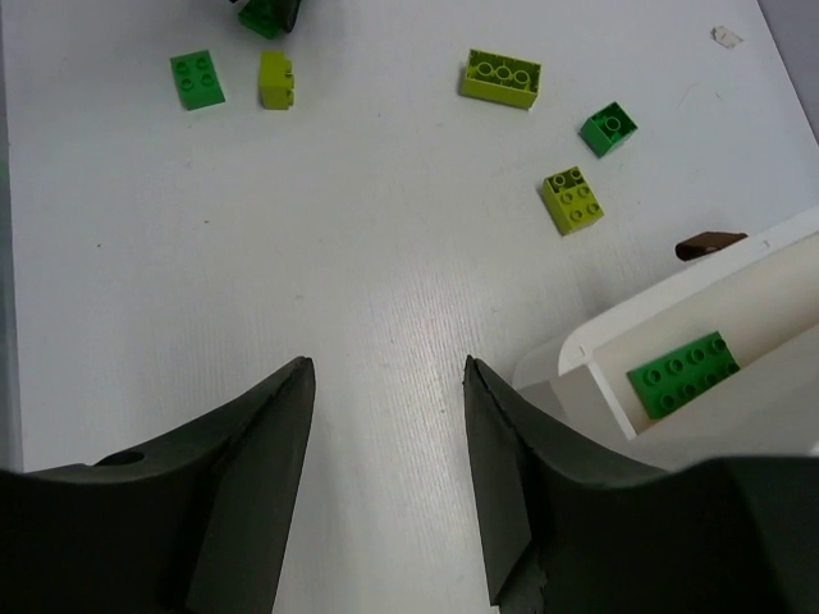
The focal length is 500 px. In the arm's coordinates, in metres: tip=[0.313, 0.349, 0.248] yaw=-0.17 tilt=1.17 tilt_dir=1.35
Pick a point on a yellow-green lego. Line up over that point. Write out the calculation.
Yellow-green lego: pixel (572, 205)
Spot straight below the gripper: (363, 421)
Error right in the image ≈ 0.162 m
Error up in the image ≈ 0.174 m
Image right, in the arm's axes = (cos(yaw), sin(yaw)) = (cos(-0.17), sin(-0.17)) = (0.986, -0.169)
Image up, in the arm's axes = (-sin(yaw), cos(yaw)) = (0.169, 0.986)
Move = error right × image right + error up × image up = 0.162 × (0.986, -0.169) + 0.174 × (0.169, 0.986) = (0.189, 0.144) m
New position = tip + move = (0.313, 0.349) + (0.189, 0.144) = (0.502, 0.493) m
Distance to move = √(0.189² + 0.144²) = 0.238 m
Lined up to begin with (within 0.02 m)? 0.238 ≥ 0.02, so no
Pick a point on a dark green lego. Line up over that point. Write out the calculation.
Dark green lego: pixel (672, 380)
Spot straight below the gripper: (363, 421)
Error right in the image ≈ 0.179 m
Error up in the image ≈ 0.021 m
Image right, in the arm's axes = (cos(yaw), sin(yaw)) = (cos(-0.17), sin(-0.17)) = (0.986, -0.169)
Image up, in the arm's axes = (-sin(yaw), cos(yaw)) = (0.169, 0.986)
Move = error right × image right + error up × image up = 0.179 × (0.986, -0.169) + 0.021 × (0.169, 0.986) = (0.180, -0.010) m
New position = tip + move = (0.313, 0.349) + (0.180, -0.010) = (0.493, 0.339) m
Distance to move = √(0.180² + (-0.010)²) = 0.180 m
Lined up to begin with (within 0.02 m)? 0.180 ≥ 0.02, so no
